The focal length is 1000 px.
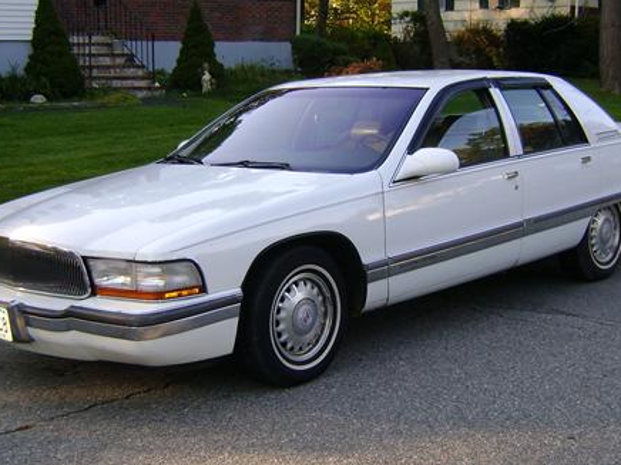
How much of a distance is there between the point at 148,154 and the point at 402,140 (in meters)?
6.78

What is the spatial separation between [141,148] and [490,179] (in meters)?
7.11

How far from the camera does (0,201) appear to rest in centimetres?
914

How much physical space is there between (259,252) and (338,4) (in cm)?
5087

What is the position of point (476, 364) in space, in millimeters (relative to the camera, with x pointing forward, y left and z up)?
(5323, -889, -710)

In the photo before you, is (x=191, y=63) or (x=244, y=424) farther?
(x=191, y=63)

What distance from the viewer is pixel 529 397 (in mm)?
4811

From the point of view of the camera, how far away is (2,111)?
16224 mm

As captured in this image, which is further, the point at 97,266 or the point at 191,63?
the point at 191,63

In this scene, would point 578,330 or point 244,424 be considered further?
point 578,330

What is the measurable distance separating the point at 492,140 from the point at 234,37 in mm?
20311

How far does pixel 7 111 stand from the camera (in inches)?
637

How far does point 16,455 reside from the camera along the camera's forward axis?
4267 millimetres

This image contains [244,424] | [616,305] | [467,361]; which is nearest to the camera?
[244,424]

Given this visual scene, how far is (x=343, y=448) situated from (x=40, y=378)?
6.11ft

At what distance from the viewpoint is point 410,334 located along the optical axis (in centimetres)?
591

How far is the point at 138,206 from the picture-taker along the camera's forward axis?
4997 millimetres

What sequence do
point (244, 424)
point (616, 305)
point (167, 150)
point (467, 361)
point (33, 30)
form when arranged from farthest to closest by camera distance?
point (33, 30), point (167, 150), point (616, 305), point (467, 361), point (244, 424)

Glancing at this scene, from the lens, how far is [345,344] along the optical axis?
5.74 metres

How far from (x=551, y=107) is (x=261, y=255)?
3014 millimetres

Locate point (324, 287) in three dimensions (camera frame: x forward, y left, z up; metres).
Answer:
(5.15, -0.07, -0.29)

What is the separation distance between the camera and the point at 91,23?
75.3 ft

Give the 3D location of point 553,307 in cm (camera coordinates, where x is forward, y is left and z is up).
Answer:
(647, -158, -49)
